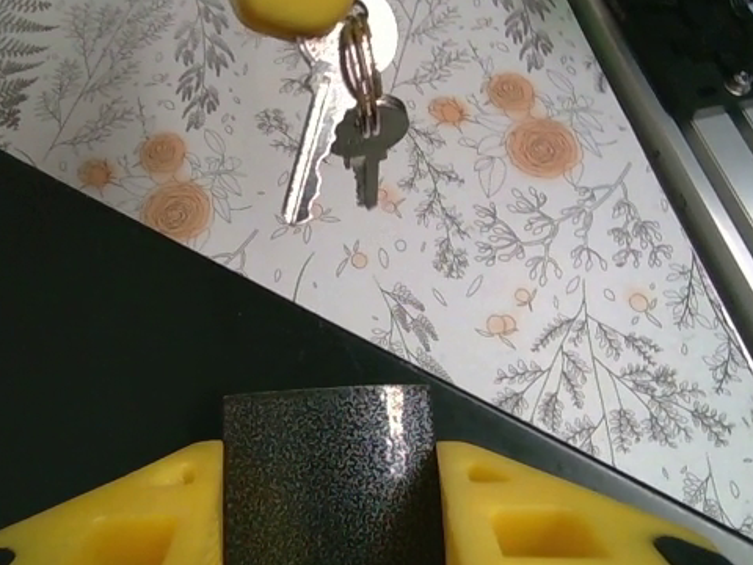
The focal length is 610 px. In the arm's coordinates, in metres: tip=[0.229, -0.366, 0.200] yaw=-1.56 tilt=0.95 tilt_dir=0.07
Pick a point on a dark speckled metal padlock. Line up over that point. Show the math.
Dark speckled metal padlock: at (331, 470)
Spot straight below the gripper: (332, 475)
Gap right in the picture: about 0.001 m
Gap up in the picture: about 0.000 m
Picture right, in the arm's axes = (cos(yaw), sin(yaw)) = (cos(-1.56), sin(-1.56)) = (0.011, -1.000)
Picture up, in the arm's axes = (-sin(yaw), cos(yaw)) = (1.000, 0.011)
Move = gap right * picture right + gap up * picture up = 0.001 * (0.011, -1.000) + 0.000 * (1.000, 0.011) = (0.000, -0.001) m
Goal = tip + move = (0.229, -0.366) + (0.000, -0.001) = (0.229, -0.367) m
Distance to move = sqrt(0.000^2 + (-0.001)^2) = 0.001 m
Already lined up (within 0.02 m)? 0.001 < 0.02, so yes
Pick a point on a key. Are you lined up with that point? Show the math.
Key: at (363, 153)
Spot straight below the gripper: (332, 475)
Gap right in the picture: about 0.008 m
Gap up in the picture: about 0.054 m
Picture right, in the arm's axes = (cos(yaw), sin(yaw)) = (cos(-1.56), sin(-1.56)) = (0.011, -1.000)
Picture up, in the arm's axes = (-sin(yaw), cos(yaw)) = (1.000, 0.011)
Move = gap right * picture right + gap up * picture up = 0.008 * (0.011, -1.000) + 0.054 * (1.000, 0.011) = (0.054, -0.007) m
Goal = tip + move = (0.229, -0.366) + (0.054, -0.007) = (0.283, -0.373) m
Distance to move = sqrt(0.054^2 + (-0.007)^2) = 0.054 m
Lined up (within 0.02 m)? 0.054 >= 0.02, so no
